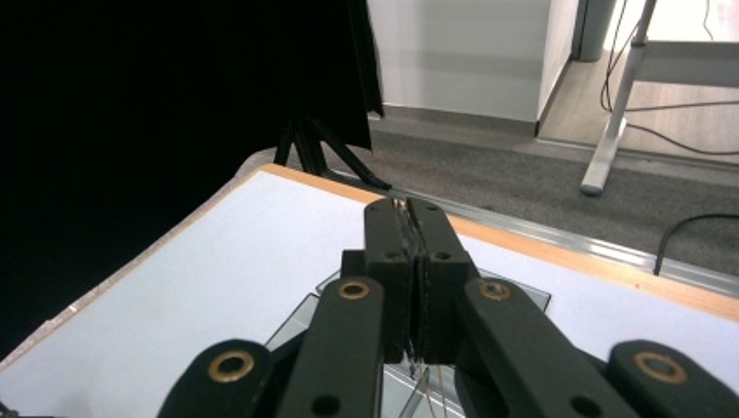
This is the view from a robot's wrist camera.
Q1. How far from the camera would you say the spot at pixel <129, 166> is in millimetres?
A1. 1121

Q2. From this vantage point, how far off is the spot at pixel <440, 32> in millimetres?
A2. 1629

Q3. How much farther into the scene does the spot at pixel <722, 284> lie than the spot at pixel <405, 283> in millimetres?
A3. 946

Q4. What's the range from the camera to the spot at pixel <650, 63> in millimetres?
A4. 1303

